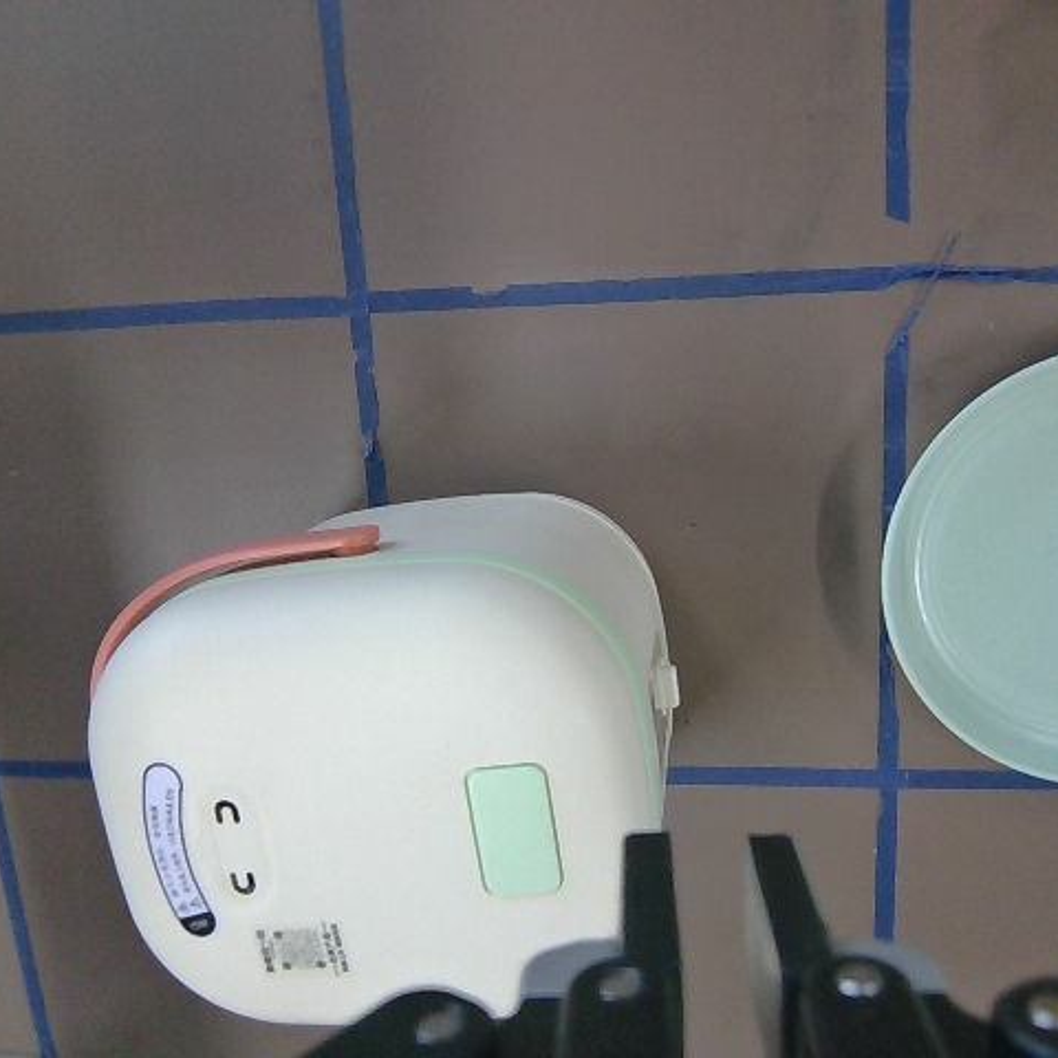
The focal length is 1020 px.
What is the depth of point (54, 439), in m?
0.508
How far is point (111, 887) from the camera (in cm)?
57.1
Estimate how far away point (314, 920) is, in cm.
33.3
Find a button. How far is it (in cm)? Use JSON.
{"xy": [510, 803], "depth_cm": 31.5}
